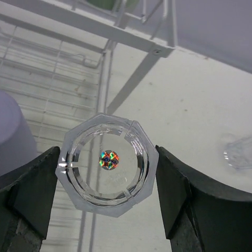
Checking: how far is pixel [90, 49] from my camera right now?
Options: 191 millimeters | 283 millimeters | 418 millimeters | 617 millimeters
418 millimeters
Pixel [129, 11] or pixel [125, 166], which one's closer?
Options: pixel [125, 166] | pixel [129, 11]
pixel [125, 166]
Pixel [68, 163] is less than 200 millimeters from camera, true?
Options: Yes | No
Yes
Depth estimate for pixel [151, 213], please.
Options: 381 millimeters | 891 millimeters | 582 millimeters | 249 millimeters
381 millimeters
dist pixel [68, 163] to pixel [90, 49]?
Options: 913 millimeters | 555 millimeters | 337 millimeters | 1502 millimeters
337 millimeters
